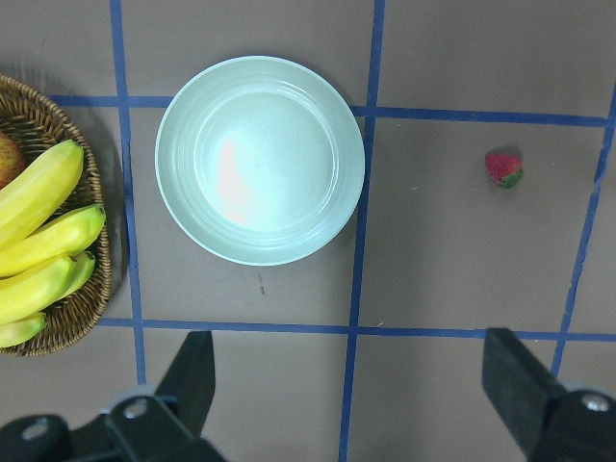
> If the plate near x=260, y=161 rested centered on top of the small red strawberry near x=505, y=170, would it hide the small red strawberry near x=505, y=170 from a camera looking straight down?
Yes.
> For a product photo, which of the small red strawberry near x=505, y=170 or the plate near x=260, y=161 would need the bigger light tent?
The plate.
